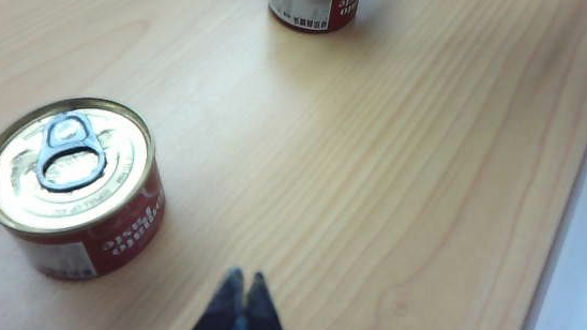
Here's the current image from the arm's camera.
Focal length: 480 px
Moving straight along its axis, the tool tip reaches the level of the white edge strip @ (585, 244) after 7.6cm.
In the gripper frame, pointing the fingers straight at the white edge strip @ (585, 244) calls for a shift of 12.3cm to the right and 6.5cm down.
